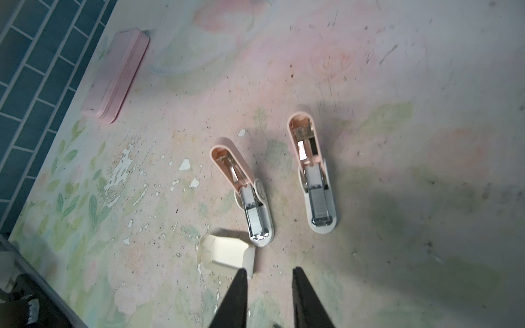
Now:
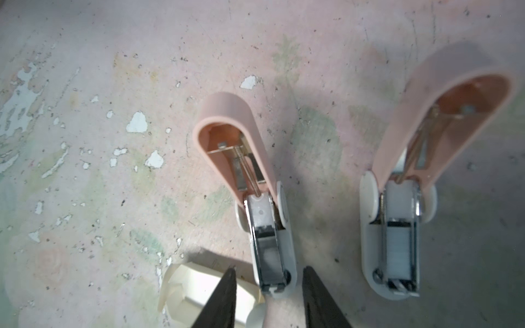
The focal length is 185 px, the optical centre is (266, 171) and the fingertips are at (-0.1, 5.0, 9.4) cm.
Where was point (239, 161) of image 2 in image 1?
[232, 167]
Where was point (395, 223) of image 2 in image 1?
[313, 187]
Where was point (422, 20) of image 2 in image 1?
[324, 86]
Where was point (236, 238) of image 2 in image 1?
[240, 218]
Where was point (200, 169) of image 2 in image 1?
[218, 183]
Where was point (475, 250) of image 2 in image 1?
[369, 199]
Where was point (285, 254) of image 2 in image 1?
[264, 218]
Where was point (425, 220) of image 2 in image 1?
[329, 183]
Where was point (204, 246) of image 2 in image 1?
[222, 227]
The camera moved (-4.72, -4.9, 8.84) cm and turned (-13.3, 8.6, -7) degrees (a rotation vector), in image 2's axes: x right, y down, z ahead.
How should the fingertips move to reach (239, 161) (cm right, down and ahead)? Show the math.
Same point in image 1: (232, 167)
Lens distortion: small
Corrected for the turn = (232, 167) rotated by (13.3, -8.6, 7) degrees = (204, 116)
Parallax in y = 116 - 161 = -45 px
Pixels from centre = 116 - 171 = -55 px
Depth = (focal length × move down - pixels from centre × move ahead) / parallax = (185 × (-4.9) - (-55) × 8.84) / (-45) = (-906.5 - (-486.2)) / (-45) = -420.3 / (-45) = 9.3 cm
Right of the camera = (x - centre x) × depth / focal length = (239 - 266) × 9.3 / 185 = -1.4 cm
Down from the camera = (y - centre y) × depth / focal length = (161 - 171) × 9.3 / 185 = -0.5 cm
From the fingertips = (right, down, depth) - fingertips = (-1.4, -0.5, 9.3) - (-0.1, 5.0, 9.4) = (-1.3, -5.5, -0.1) cm
Would the fingertips close on that exact spot? no
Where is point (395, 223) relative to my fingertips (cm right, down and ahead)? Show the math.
Same point in image 1: (313, 187)
Lens distortion: small
Corrected for the turn = (313, 187) rotated by (13.3, -8.6, 7) degrees = (285, 148)
Parallax in x = 285 - 395 = -110 px
Pixels from centre = 285 - 266 = 19 px
Depth = (focal length × move right - pixels from centre × move ahead) / parallax = (185 × (-4.72) - 19 × 8.84) / (-110) = (-873.2 - 167.96) / (-110) = -1041.16 / (-110) = 9.5 cm
Right of the camera ≈ 6.6 cm
Down from the camera ≈ 2.5 cm
From the fingertips = (right, down, depth) - fingertips = (6.6, 2.5, 9.5) - (-0.1, 5.0, 9.4) = (6.7, -2.5, 0.1) cm
Would the fingertips close on that exact spot? no
